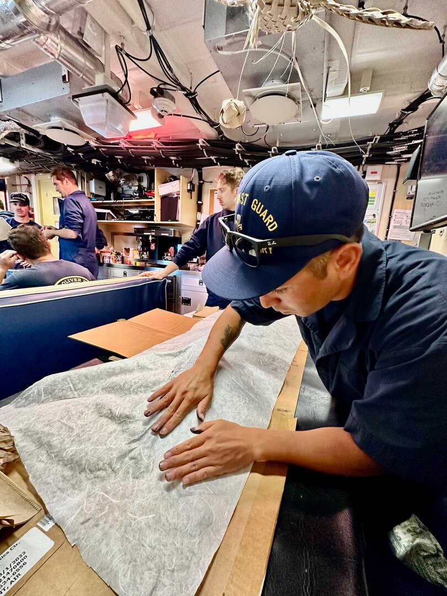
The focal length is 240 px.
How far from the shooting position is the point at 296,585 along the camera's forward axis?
0.36 meters

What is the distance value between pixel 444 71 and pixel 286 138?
1.67m

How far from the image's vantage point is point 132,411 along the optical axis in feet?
2.06

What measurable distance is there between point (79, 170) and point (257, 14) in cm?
417

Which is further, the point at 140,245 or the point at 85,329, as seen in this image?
the point at 140,245

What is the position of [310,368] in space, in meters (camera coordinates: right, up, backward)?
(0.37, -0.30, -1.01)

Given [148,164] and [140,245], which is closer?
[148,164]

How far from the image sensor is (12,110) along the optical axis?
257 centimetres

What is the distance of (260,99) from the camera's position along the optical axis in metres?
1.63

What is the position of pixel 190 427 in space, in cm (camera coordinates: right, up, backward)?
(-8, -32, -59)

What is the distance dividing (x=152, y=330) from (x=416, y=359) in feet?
3.47

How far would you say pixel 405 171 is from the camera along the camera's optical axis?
2822mm

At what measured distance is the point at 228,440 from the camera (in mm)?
521

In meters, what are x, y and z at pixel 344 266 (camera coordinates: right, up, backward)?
(0.26, 0.07, -0.51)

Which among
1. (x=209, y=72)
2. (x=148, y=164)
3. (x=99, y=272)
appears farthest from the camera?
(x=99, y=272)

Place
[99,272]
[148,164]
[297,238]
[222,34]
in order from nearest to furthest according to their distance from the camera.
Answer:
[297,238]
[222,34]
[148,164]
[99,272]

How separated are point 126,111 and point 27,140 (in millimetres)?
2108

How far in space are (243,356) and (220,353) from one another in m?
0.14

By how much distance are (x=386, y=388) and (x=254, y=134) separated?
3.08 meters

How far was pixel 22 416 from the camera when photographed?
1.93 ft

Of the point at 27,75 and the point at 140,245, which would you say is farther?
the point at 140,245

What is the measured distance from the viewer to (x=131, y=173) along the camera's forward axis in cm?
385

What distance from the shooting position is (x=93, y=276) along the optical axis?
2621mm
